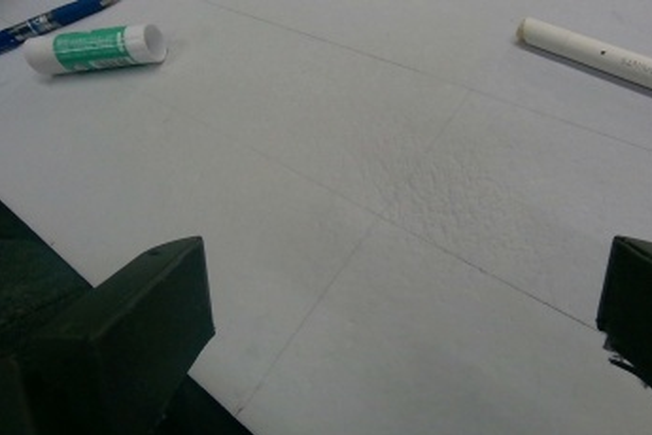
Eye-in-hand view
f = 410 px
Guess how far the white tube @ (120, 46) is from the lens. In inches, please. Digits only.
10.9
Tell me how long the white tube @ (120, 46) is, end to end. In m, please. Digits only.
0.100
